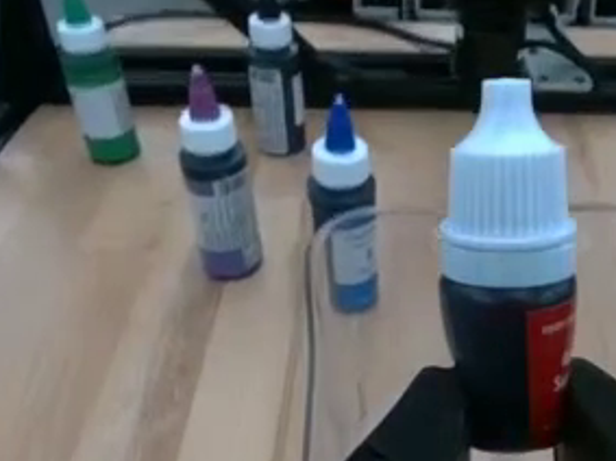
The small food coloring bottle at [508, 294] closer than pixel [260, 262]? (Y/N)
=> Y
Taking 0.2 m as the threshold, is pixel [334, 127] beyond it from the camera? (Y/N)
=> Y
delta depth pixel [268, 209] vs pixel [162, 446]? Measure in m. Tell me briefly.
=> Depth-wise, pixel [268, 209] exceeds pixel [162, 446] by 0.142 m.
From this vantage point, how far off is pixel [490, 59]? Measure in m. Tell me briefly.
=> The range from the camera to pixel [490, 59] is 0.534 m.
Looking at this photo, what's the depth of pixel [155, 83]? Measure in m. Tell me briefly.
=> The distance between the lens and pixel [155, 83] is 0.590 m.
